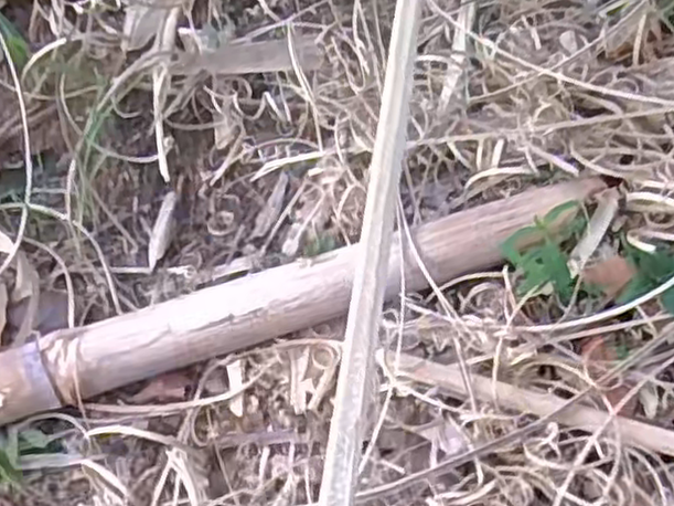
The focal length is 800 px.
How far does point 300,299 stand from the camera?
1.665 feet

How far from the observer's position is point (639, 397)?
510 millimetres

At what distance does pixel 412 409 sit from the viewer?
511 millimetres

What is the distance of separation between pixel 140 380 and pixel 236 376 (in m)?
0.061

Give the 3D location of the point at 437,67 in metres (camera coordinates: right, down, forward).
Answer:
(0.077, -0.141, 0.612)

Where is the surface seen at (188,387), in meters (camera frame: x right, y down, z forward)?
(-0.096, 0.087, 0.515)

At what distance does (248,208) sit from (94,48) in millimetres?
187

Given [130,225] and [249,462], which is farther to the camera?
[130,225]

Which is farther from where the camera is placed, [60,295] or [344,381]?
[60,295]

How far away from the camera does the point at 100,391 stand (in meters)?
0.495

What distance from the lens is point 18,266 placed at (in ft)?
1.755

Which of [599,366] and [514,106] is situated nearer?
[599,366]

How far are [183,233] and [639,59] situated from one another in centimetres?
36.7

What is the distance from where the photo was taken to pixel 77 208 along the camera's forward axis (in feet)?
1.805

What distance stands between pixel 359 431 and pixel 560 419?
22.4 cm

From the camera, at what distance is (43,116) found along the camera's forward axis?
59.8cm

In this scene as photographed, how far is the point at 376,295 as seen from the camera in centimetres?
34.2

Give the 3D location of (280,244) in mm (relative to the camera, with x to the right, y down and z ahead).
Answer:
(-40, -6, 567)

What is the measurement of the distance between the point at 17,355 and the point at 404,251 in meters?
0.251

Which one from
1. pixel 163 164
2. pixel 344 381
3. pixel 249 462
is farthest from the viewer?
pixel 163 164

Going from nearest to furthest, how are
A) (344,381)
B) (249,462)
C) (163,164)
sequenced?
(344,381) < (249,462) < (163,164)

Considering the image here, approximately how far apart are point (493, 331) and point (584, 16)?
300mm

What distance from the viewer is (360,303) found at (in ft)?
1.117
